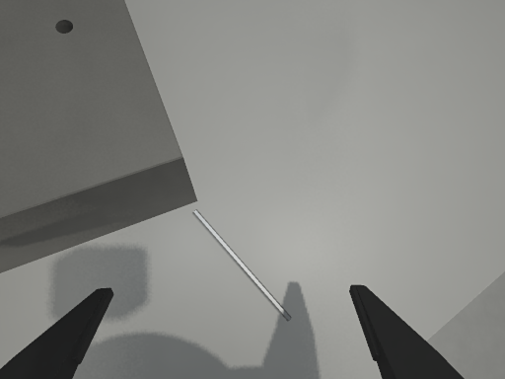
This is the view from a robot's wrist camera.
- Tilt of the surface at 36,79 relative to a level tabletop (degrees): 0
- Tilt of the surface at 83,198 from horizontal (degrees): 90
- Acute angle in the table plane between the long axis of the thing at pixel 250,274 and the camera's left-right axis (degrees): 47
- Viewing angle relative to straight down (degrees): 16
